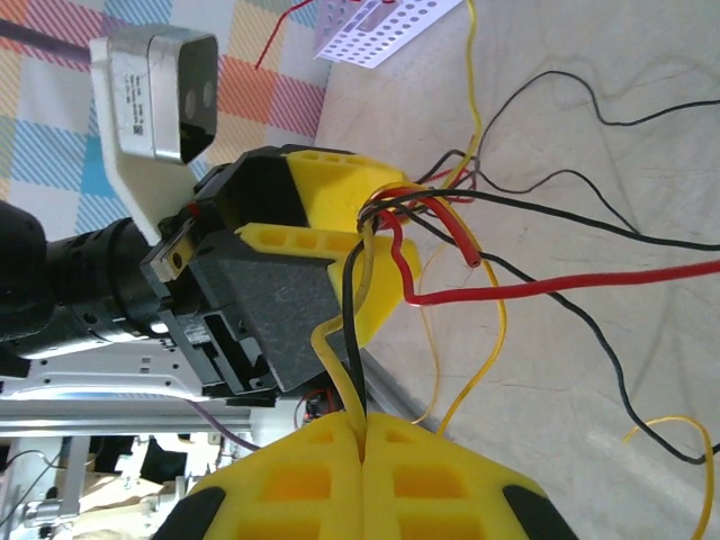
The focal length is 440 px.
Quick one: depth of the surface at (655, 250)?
22.4 cm or so.
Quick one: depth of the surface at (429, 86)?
44.2 cm or so.
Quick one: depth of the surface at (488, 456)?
30.4 cm or so.
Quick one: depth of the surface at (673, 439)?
20.4 cm or so.
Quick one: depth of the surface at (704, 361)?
19.8 cm or so.
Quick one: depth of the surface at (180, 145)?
15.9 cm or so.
